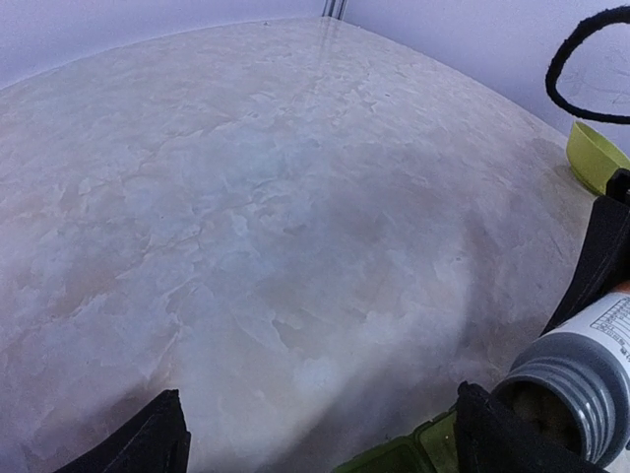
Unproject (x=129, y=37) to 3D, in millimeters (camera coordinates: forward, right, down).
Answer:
(339, -231, -246)

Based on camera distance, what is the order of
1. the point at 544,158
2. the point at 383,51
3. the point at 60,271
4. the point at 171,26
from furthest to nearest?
1. the point at 383,51
2. the point at 171,26
3. the point at 544,158
4. the point at 60,271

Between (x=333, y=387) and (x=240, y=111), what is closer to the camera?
(x=333, y=387)

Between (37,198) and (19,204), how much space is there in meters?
0.012

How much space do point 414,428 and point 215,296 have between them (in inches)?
3.72

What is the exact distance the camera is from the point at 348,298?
0.150 metres

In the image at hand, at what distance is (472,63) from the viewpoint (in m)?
0.544

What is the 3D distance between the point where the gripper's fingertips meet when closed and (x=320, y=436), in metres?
0.022

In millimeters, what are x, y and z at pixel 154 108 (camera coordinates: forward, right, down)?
(224, -118, -94)

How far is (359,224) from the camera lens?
184 mm

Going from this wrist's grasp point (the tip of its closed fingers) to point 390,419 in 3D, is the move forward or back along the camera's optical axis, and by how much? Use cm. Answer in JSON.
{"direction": "forward", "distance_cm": 2.1}

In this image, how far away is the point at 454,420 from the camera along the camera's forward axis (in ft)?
0.328

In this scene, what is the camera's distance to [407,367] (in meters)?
0.132

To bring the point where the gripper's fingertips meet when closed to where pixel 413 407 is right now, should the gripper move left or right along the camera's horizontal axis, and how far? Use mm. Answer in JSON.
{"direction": "right", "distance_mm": 37}

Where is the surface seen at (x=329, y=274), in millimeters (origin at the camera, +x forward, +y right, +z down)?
(157, 6, 17)

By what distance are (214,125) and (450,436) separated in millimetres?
221

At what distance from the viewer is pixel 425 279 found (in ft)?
0.550

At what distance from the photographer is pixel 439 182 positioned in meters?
0.233

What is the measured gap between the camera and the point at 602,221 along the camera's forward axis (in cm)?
11.8

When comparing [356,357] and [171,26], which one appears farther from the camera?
[171,26]

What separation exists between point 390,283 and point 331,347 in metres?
0.046

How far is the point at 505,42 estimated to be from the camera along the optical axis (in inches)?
19.13

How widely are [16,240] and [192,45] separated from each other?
29.4 cm

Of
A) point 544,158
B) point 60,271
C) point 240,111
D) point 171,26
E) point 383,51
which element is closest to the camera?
point 60,271

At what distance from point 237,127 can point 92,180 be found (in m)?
0.103

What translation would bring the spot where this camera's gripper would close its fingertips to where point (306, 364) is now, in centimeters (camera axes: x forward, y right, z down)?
(3.1, -0.5, -0.3)
